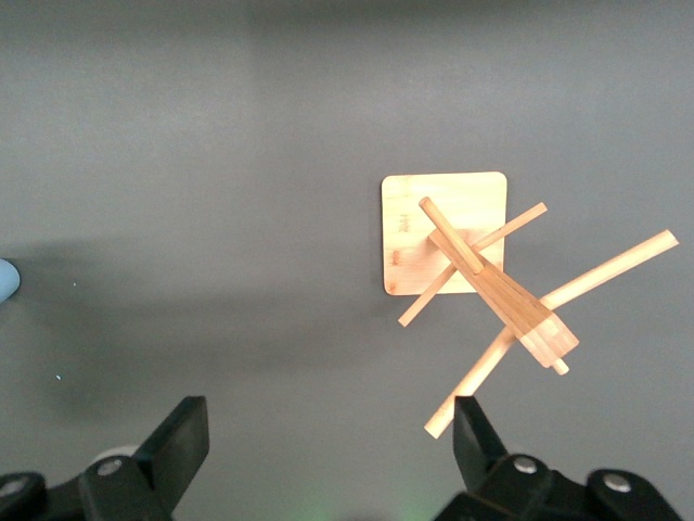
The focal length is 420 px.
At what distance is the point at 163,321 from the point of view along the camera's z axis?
1.979 feet

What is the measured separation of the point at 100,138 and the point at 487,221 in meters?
0.520

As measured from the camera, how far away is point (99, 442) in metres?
0.650

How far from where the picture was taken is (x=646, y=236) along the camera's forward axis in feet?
1.855

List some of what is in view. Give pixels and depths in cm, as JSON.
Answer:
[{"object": "cup", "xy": [5, 280], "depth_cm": 56.4}, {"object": "wooden peg rack", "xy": [478, 261], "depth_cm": 34.3}]

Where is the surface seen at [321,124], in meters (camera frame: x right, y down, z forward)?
(-0.037, -0.177, 0.537)

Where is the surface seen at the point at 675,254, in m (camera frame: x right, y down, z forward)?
(0.446, -0.011, 0.570)

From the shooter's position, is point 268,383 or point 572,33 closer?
point 572,33

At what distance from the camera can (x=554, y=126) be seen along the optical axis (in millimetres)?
534

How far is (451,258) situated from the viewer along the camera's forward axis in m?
0.410

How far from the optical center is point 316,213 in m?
0.564

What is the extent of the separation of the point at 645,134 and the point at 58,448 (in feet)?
3.162

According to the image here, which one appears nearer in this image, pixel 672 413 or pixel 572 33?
pixel 572 33

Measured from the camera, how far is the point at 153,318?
23.70 inches

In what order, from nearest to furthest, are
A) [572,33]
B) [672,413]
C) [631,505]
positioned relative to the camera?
[631,505] < [572,33] < [672,413]

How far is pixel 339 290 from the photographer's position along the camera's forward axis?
1.930 ft

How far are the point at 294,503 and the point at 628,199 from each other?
670 mm

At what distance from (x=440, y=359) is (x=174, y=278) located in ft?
1.307
